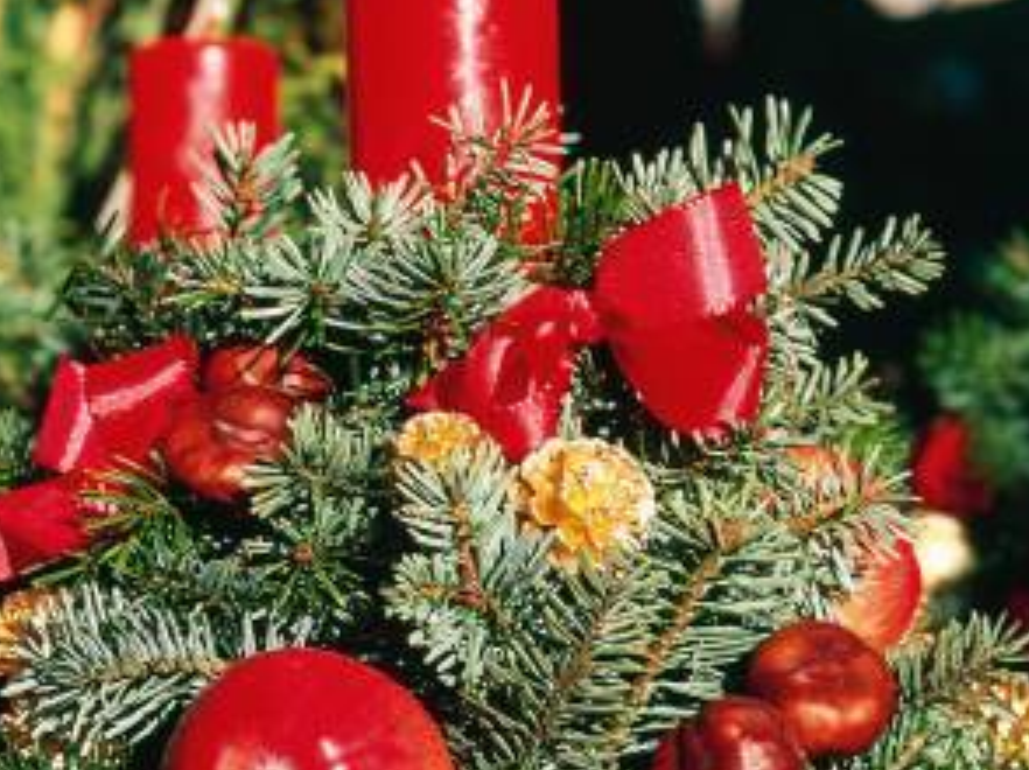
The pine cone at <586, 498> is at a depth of 77.3 cm.
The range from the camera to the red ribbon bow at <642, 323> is 79.1 cm.
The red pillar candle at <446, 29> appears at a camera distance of 87.2 cm.
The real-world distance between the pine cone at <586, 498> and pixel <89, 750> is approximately 13.2 cm.
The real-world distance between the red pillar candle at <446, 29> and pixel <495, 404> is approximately 13.2 cm.
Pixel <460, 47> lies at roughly 87.2 cm from the camera.
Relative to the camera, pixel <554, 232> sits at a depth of 83.7 cm.
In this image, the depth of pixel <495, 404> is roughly 79.3 cm.
